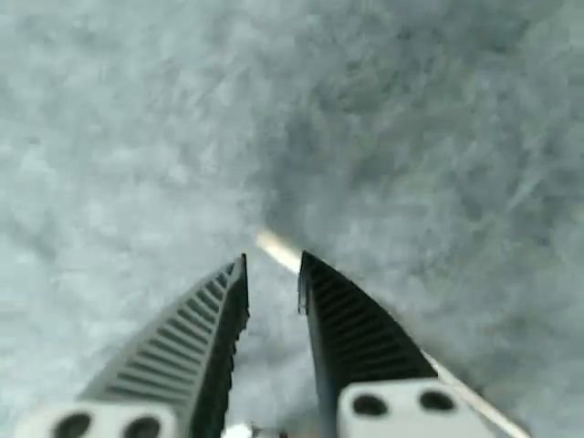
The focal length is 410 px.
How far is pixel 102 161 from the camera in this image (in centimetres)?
12.2

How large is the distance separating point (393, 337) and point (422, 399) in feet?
0.059

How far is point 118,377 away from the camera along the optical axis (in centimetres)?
8.2

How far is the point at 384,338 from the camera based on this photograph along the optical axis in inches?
3.61

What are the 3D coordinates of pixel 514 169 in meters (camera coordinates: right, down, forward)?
(0.067, -0.017, 0.124)

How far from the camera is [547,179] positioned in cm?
12.6

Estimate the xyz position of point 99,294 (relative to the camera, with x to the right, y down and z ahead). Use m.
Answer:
(-0.069, 0.025, 0.150)

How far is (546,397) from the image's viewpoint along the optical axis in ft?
0.607

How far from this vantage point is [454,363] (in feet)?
0.563

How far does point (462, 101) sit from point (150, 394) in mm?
104

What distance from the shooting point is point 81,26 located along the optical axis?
0.103 metres

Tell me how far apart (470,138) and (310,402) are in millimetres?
131

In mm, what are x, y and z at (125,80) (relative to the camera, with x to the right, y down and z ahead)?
(-44, -38, 110)

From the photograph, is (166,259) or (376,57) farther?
(166,259)

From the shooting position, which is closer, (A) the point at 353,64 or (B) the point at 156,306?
(A) the point at 353,64

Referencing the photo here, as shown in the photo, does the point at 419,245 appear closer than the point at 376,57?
No

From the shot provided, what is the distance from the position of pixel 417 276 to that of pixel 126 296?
0.345 feet

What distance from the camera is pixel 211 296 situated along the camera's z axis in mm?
107

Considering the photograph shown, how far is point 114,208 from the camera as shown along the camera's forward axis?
130 millimetres

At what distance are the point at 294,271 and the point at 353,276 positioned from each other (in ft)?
0.069

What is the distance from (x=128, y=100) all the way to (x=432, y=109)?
0.083m
